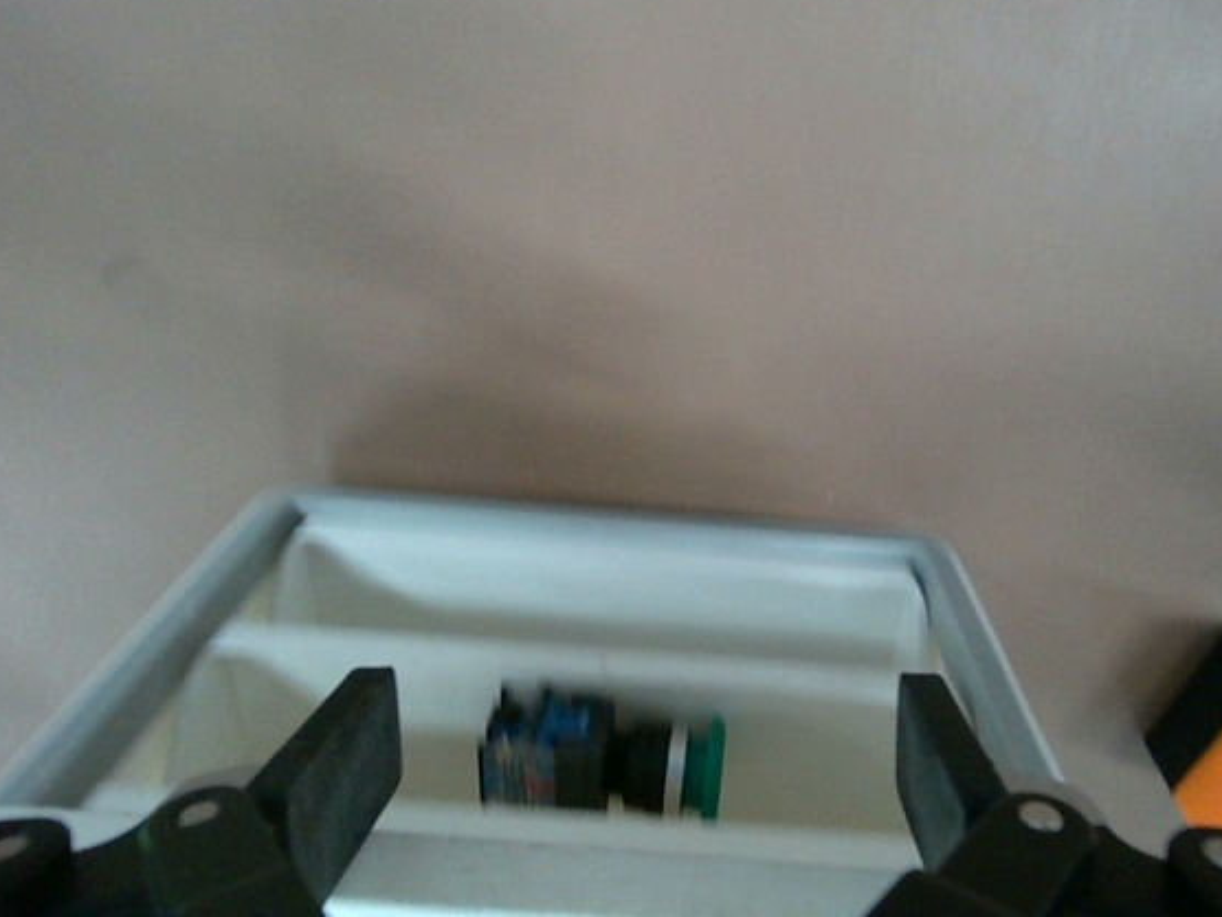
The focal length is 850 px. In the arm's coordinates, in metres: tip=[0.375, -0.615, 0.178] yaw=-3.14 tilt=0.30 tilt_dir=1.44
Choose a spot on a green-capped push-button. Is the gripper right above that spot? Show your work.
Green-capped push-button: at (609, 753)
Spot straight below the gripper: (692, 380)
Offset right in the image ≈ -0.023 m
Offset up in the image ≈ -0.088 m
Image right, in the arm's axes = (cos(yaw), sin(yaw)) = (cos(-3.14), sin(-3.14)) = (-1.000, -0.002)
Image up, in the arm's axes = (-sin(yaw), cos(yaw)) = (0.002, -1.000)
Move = offset right × image right + offset up × image up = -0.023 × (-1.000, -0.002) + (-0.088) × (0.002, -1.000) = (0.023, 0.088) m
Target = tip + move = (0.375, -0.615) + (0.023, 0.088) = (0.398, -0.527) m
Distance to move = √(0.023² + 0.088²) = 0.091 m
Lined up (within 0.02 m)? 0.091 ≥ 0.02, so no
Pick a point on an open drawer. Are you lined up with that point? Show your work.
Open drawer: at (609, 546)
Spot straight below the gripper: (692, 380)
Offset right in the image ≈ -0.033 m
Offset up in the image ≈ -0.064 m
Image right, in the arm's axes = (cos(yaw), sin(yaw)) = (cos(-3.14), sin(-3.14)) = (-1.000, -0.002)
Image up, in the arm's axes = (-sin(yaw), cos(yaw)) = (0.002, -1.000)
Move = offset right × image right + offset up × image up = -0.033 × (-1.000, -0.002) + (-0.064) × (0.002, -1.000) = (0.033, 0.064) m
Target = tip + move = (0.375, -0.615) + (0.033, 0.064) = (0.408, -0.551) m
Distance to move = √(0.033² + 0.064²) = 0.072 m
Lined up (within 0.02 m)? 0.072 ≥ 0.02, so no
